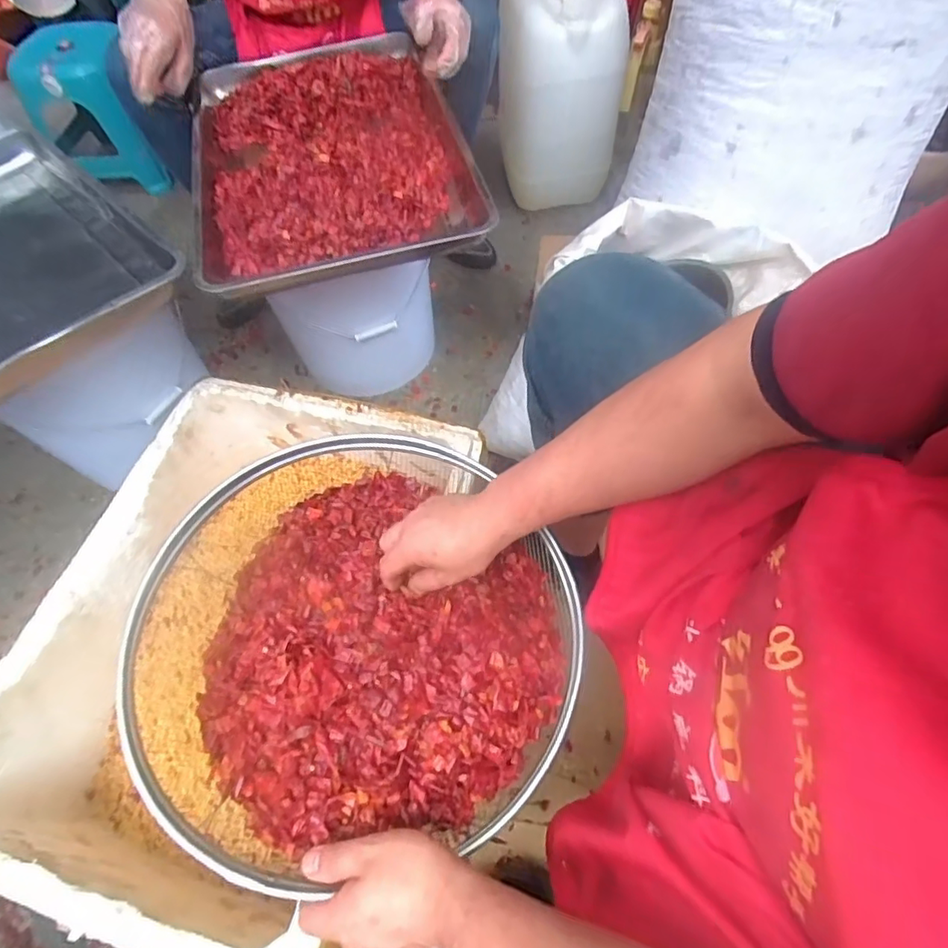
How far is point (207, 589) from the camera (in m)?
0.441
